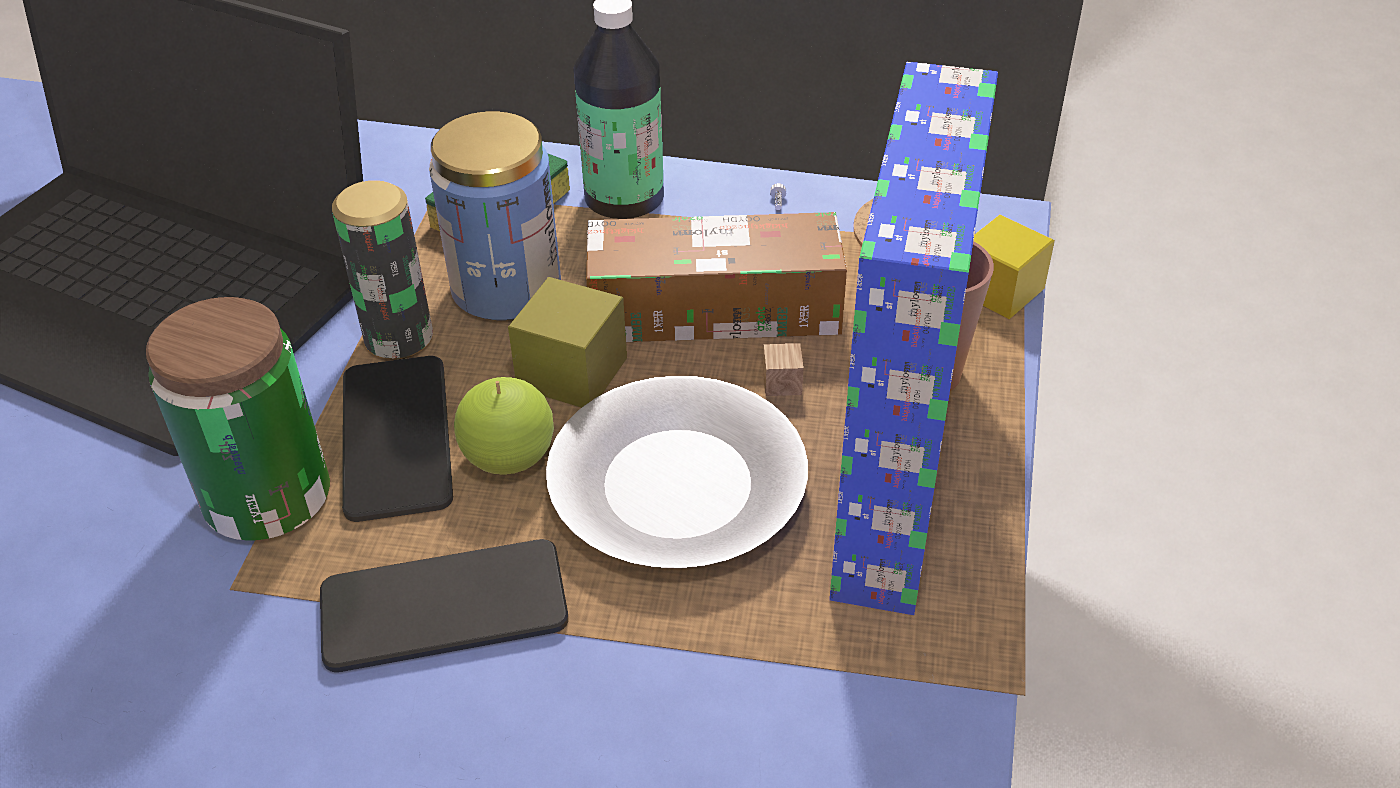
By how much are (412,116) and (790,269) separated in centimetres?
72.7

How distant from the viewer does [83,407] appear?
999 millimetres

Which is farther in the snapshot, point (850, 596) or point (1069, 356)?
point (1069, 356)

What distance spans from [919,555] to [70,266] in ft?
2.418

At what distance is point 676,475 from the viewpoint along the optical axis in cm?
95.3

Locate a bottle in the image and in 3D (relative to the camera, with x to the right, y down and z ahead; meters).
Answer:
[619,117], at (-0.065, -0.223, 1.104)

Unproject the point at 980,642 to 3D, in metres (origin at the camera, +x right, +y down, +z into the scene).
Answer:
(0.175, 0.155, 0.854)

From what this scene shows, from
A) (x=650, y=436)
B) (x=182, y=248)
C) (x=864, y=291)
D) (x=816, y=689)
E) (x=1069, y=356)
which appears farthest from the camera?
(x=1069, y=356)

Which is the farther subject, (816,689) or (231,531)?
(231,531)

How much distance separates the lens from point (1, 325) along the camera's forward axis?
106.6 centimetres

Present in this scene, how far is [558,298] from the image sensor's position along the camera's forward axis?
3.289 ft

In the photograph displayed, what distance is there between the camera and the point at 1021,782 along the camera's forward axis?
1633mm

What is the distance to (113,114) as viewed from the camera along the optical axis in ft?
3.761

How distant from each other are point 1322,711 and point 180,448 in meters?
1.426

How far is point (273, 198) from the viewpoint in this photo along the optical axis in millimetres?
1110

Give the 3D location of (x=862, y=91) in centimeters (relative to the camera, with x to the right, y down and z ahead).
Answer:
(17.0, -31.6, 143.0)

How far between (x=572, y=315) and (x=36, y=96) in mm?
689

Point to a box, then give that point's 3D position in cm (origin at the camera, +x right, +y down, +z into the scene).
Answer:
(908, 331), at (10.8, -3.2, 71.0)

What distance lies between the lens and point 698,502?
0.935m
